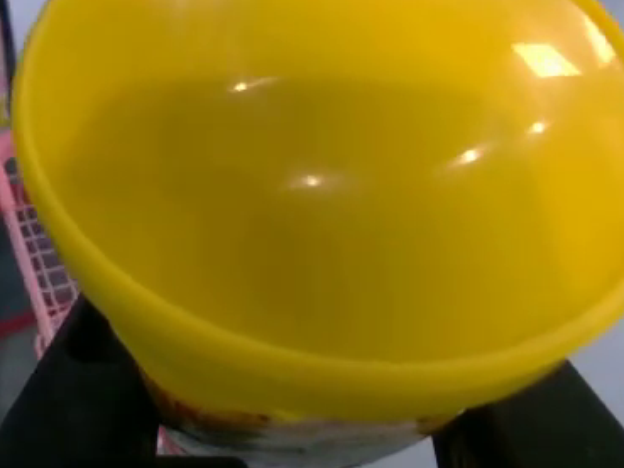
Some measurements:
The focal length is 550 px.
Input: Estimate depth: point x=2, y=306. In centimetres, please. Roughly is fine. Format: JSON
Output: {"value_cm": 101}
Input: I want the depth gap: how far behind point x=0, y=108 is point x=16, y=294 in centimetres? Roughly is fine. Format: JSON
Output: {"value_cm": 37}
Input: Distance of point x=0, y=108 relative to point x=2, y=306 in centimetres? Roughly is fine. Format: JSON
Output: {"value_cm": 51}
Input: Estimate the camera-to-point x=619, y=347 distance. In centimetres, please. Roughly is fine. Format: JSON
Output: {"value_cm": 158}
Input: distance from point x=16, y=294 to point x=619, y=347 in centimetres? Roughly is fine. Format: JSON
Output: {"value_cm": 149}
